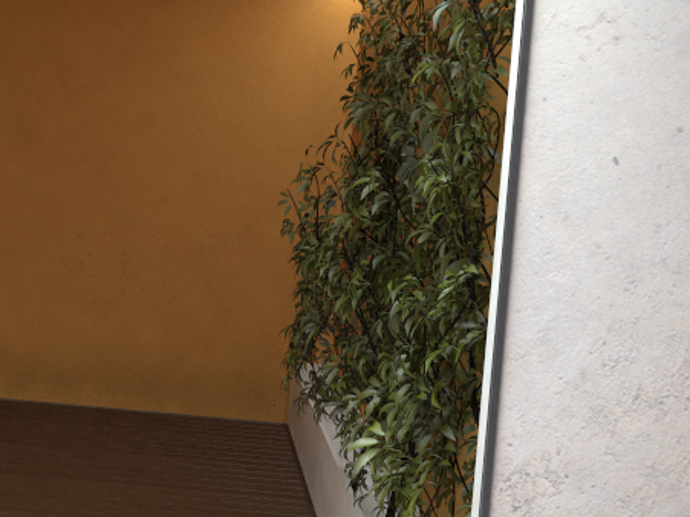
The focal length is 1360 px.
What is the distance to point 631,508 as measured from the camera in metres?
3.15

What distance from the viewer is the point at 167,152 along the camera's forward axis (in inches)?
340

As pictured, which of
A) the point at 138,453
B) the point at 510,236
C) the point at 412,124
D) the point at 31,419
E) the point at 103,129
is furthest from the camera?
the point at 103,129

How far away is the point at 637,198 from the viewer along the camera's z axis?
10.2 ft

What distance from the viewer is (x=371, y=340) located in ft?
14.7

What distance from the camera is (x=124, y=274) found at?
8.66 metres

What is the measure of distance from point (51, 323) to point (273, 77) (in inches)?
84.0

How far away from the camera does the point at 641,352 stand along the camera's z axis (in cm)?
313

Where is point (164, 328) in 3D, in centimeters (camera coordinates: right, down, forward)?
(-116, 45, 872)

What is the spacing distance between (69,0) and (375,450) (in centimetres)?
597

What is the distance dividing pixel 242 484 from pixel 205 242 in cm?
211

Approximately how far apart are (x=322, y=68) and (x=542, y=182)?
5.74 meters

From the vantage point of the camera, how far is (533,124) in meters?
3.06

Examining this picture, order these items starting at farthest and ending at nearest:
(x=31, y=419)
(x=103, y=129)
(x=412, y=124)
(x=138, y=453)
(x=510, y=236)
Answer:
1. (x=103, y=129)
2. (x=31, y=419)
3. (x=138, y=453)
4. (x=412, y=124)
5. (x=510, y=236)

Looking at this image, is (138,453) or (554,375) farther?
(138,453)

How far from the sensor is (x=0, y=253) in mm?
8564

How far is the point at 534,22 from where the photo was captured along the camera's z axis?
305cm

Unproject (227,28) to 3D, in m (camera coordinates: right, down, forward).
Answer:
(-0.75, -1.48, 8.61)

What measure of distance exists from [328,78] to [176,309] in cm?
178

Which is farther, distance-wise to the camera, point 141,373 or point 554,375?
point 141,373

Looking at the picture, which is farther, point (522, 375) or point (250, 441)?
point (250, 441)

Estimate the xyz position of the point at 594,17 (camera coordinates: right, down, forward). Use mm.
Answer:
(550, -536, 3061)

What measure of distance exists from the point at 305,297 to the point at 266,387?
390cm
